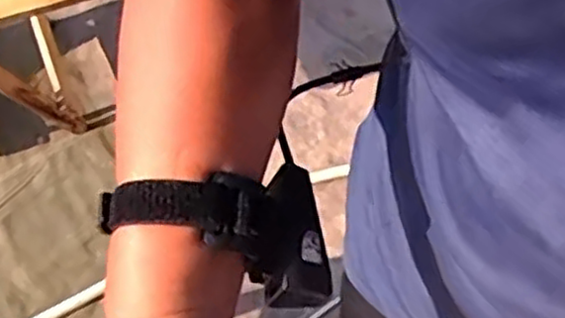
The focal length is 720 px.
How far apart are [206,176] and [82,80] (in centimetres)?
112.2

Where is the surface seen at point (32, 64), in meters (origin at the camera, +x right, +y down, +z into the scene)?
(-0.509, -0.191, 1.420)

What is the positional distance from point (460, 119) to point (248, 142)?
101mm

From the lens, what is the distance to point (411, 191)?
18.74 inches

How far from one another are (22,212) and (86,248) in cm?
14.7

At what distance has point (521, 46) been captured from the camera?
0.229 m

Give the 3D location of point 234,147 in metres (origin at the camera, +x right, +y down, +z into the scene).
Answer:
(-0.023, -0.006, 0.346)

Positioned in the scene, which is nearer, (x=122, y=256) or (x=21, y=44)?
(x=122, y=256)

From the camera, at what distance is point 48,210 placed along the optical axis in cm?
129.1

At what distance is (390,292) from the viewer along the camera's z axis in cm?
56.0

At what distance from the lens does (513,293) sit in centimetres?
33.5

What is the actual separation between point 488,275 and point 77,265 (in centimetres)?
100.3

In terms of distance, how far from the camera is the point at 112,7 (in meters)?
1.456

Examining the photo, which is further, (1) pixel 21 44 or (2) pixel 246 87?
(1) pixel 21 44

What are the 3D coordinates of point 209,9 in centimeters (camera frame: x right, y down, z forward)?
(-3.4, -7.1, 33.7)

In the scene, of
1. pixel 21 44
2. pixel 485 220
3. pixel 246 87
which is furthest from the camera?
pixel 21 44

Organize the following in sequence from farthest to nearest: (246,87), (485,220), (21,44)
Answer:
(21,44) → (246,87) → (485,220)

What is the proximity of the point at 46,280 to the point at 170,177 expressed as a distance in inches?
38.24

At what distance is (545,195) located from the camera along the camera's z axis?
0.274 metres

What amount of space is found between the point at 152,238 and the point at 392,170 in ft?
0.728

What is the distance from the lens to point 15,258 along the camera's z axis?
1212 millimetres

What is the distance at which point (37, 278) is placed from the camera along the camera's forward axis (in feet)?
3.962
